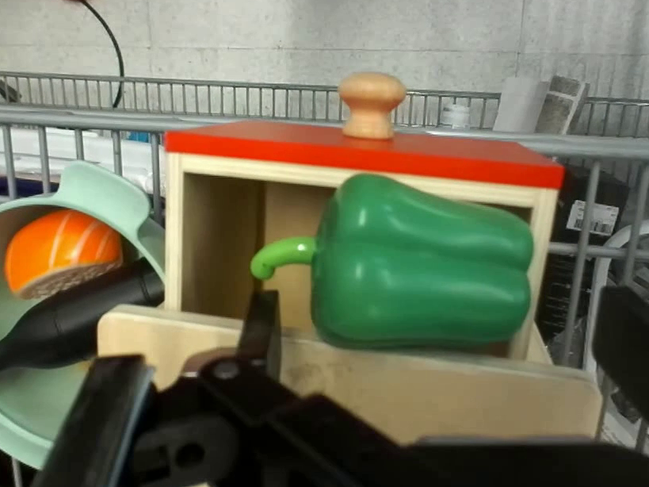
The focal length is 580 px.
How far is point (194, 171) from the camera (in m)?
0.17
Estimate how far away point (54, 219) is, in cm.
25.4
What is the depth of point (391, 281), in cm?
14.0
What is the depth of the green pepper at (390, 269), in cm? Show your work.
Real span ≈ 4.3 cm
Edges: (386, 347), (396, 181)
Span in pixels = √((396 − 386)² + (347 − 181)²) = 166 px
Distance from the camera = focal length × real span ÷ span in pixels = 580 × 4.3 ÷ 166 = 15.0 cm
